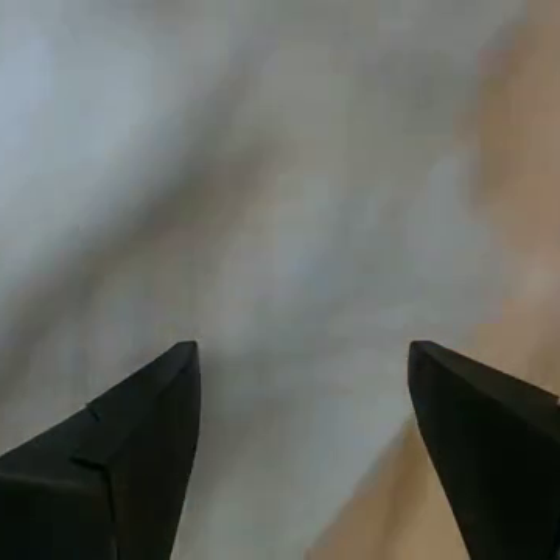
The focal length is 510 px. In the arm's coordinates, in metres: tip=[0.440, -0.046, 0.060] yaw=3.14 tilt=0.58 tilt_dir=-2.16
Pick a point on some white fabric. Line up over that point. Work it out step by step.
White fabric: pixel (78, 181)
Where the gripper would land: (221, 365)
Gap right in the image ~ -0.048 m
Gap up in the image ~ 0.060 m
Image right, in the arm's axes = (cos(yaw), sin(yaw)) = (cos(3.14), sin(3.14)) = (-1.000, 0.002)
Image up, in the arm's axes = (-sin(yaw), cos(yaw)) = (-0.002, -1.000)
Move = gap right * image right + gap up * image up = -0.048 * (-1.000, 0.002) + 0.060 * (-0.002, -1.000) = (0.048, -0.060) m
Goal = tip + move = (0.440, -0.046) + (0.048, -0.060) = (0.488, -0.106) m
Distance to move = sqrt(0.048**2 + (-0.060)**2) = 0.077 m
Lined up to begin with (within 0.02 m)? 0.077 >= 0.02, so no
